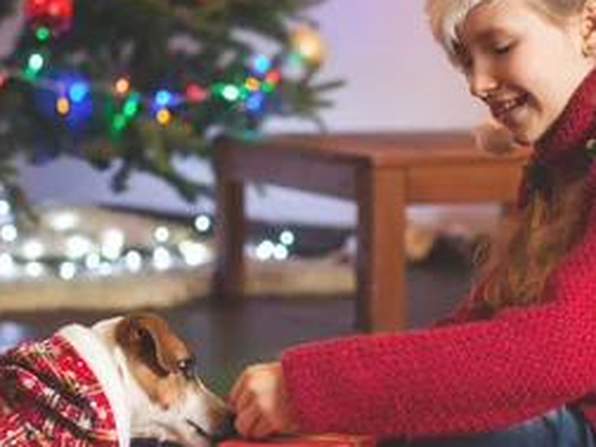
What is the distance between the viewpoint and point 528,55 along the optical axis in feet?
7.75

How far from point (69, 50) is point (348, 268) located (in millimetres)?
1058

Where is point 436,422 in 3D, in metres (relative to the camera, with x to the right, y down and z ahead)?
(0.16, 0.23, 2.24)

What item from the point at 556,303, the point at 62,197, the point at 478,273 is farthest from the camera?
the point at 62,197

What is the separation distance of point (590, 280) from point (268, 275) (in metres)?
2.84

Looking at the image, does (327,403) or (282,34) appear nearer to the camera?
(327,403)

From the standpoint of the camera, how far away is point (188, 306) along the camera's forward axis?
4709 millimetres

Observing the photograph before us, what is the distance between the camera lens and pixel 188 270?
512 cm

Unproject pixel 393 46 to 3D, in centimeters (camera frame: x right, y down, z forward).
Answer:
(30, -56, 607)

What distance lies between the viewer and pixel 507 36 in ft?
7.74

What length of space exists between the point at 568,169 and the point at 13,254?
10.1ft

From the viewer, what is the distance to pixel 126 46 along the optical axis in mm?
5664

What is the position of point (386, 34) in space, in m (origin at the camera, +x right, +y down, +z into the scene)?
(0.28, -0.60, 6.07)

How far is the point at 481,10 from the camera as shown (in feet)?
7.74

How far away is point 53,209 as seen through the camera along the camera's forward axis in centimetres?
585

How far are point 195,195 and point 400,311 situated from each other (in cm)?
144

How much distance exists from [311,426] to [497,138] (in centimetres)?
57

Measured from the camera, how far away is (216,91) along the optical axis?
17.6ft

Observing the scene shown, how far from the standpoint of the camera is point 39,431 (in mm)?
2175

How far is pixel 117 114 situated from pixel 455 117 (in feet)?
3.96

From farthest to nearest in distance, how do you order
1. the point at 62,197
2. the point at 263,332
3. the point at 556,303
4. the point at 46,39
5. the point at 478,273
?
the point at 62,197 > the point at 46,39 > the point at 263,332 > the point at 478,273 > the point at 556,303

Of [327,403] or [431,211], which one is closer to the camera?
[327,403]
